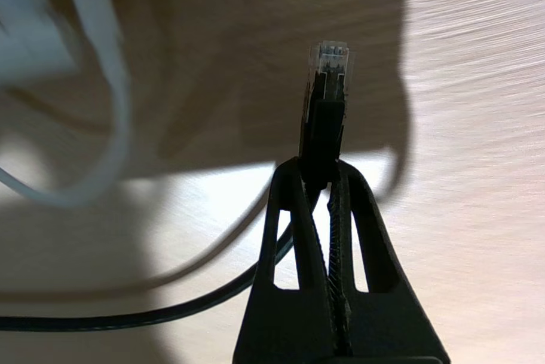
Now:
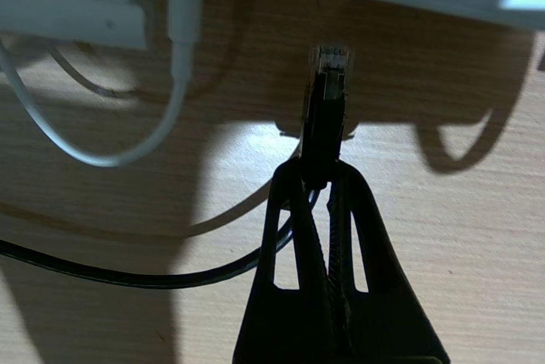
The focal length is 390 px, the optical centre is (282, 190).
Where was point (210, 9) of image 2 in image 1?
[134, 18]
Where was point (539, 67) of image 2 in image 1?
out of view
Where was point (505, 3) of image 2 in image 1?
out of view
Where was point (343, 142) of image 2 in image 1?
hidden
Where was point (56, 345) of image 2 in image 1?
out of view
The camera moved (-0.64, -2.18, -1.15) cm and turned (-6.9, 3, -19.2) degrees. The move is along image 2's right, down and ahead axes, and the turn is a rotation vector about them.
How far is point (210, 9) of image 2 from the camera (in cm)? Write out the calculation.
In image 1: (134, 18)
Lens distortion: small
Without the rotation = (134, 18) rotated by (6.9, -3, 19.2) degrees = (178, -92)
Disparity in y = -92 - 9 = -101 px
Pixels from centre = -92 - 190 = -282 px
Depth = (focal length * move down - pixels from centre * move ahead) / disparity = (390 * (-2.18) - (-282) * (-1.15)) / (-101) = (-850.2 - 324.3) / (-101) = -1174.5 / (-101) = 11.6 cm
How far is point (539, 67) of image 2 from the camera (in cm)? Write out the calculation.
In image 1: out of view, so can't triangulate
Estimated depth ~ 12.2 cm
